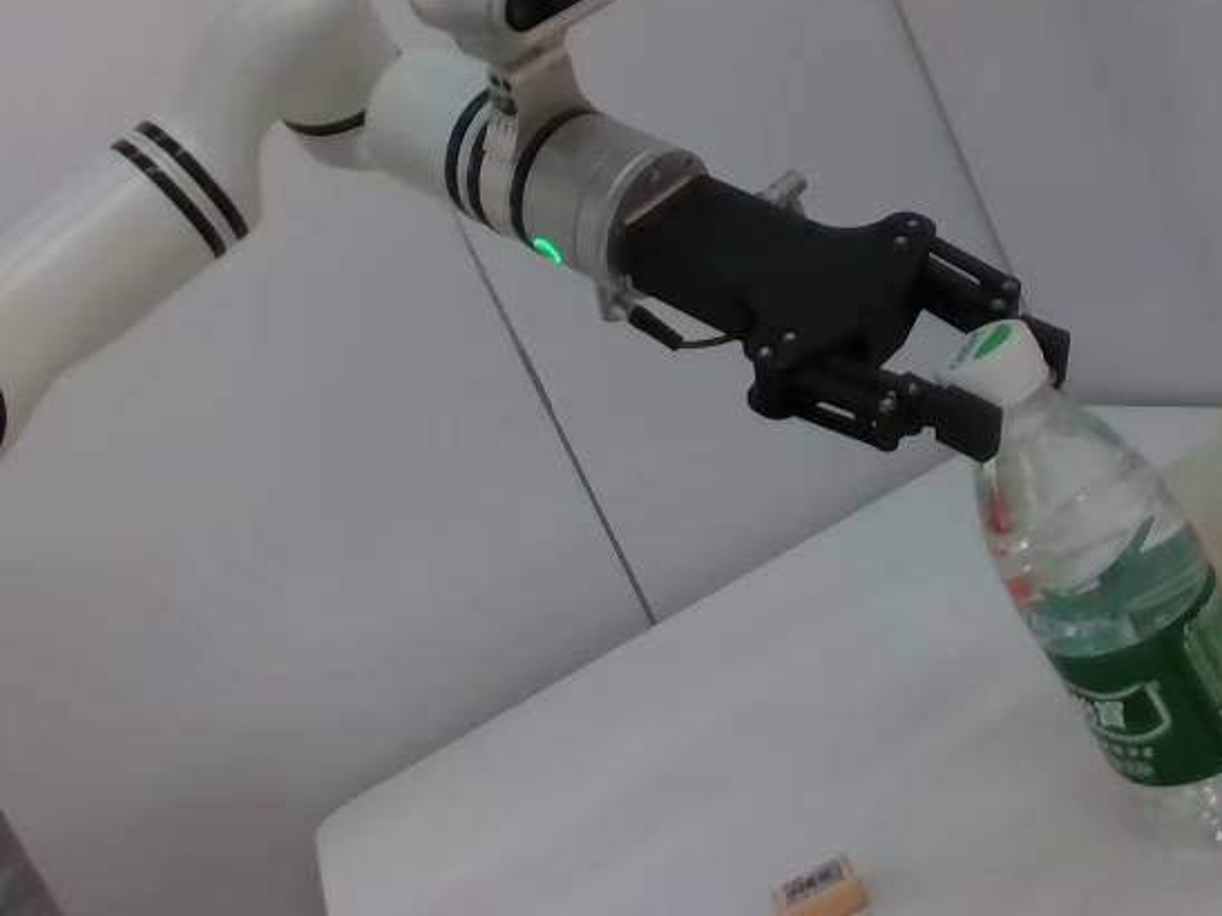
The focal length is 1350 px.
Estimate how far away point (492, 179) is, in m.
0.468
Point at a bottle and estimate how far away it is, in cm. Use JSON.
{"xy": [1109, 579], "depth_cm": 41.8}
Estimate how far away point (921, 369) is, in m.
1.013
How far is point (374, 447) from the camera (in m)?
0.886
